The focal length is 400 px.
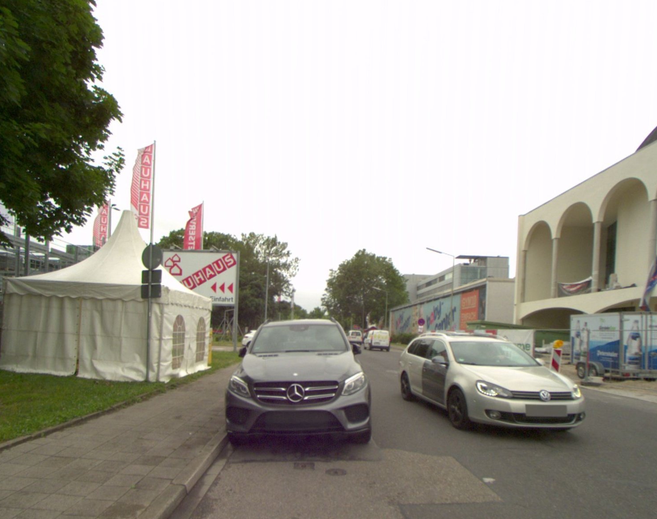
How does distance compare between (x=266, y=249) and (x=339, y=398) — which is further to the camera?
(x=266, y=249)

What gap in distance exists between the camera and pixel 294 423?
14.5 feet

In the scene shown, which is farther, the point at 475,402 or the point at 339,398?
the point at 475,402

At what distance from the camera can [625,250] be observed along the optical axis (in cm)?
2709

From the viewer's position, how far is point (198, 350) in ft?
42.8

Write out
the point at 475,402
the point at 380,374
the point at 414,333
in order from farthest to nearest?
the point at 414,333 > the point at 380,374 > the point at 475,402

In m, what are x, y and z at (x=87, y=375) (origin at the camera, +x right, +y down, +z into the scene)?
(-5.78, 2.72, 8.87)

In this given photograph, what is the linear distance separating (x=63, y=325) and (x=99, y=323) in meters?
0.88

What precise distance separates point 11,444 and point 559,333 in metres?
31.9

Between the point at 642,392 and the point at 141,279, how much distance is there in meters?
15.8

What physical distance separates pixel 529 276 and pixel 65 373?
113 ft

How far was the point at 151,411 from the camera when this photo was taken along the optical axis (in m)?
6.98

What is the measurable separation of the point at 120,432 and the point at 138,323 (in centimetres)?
419

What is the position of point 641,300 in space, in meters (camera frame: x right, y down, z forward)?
(16.42, 2.34, 22.77)

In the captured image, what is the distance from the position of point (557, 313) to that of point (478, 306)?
951 centimetres

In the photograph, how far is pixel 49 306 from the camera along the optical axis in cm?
916

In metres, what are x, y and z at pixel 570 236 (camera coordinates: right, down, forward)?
(19.46, -1.52, 35.51)

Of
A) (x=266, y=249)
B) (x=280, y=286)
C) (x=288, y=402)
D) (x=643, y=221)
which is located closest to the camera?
(x=288, y=402)

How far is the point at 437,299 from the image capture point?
57.2 metres

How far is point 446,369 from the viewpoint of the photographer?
6966 mm

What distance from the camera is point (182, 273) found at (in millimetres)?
21263

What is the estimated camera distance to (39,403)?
6.50 metres
